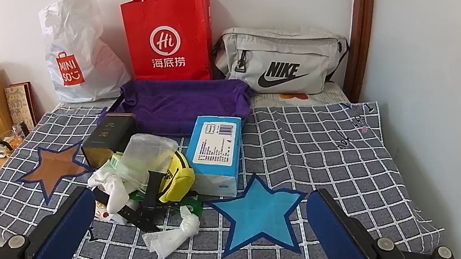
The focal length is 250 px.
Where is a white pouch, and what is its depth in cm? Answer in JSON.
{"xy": [85, 68], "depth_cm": 62.1}
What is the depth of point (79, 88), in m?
0.663
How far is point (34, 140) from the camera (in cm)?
56.1
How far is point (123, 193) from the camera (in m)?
0.334
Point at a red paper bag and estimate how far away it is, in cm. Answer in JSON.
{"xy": [167, 30], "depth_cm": 63.3}
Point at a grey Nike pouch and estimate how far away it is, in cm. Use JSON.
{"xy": [273, 61], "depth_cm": 63.4}
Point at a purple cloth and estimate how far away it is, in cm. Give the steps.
Pixel: (163, 106)
Opposite edges: (116, 108), (250, 107)
Apparent size = √((250 - 116)² + (108 - 107)²) = 134 px
True size ≈ 34.1 cm
Depth = focal length × true size / apparent size = 250 × 34.1 / 134 = 63.6 cm
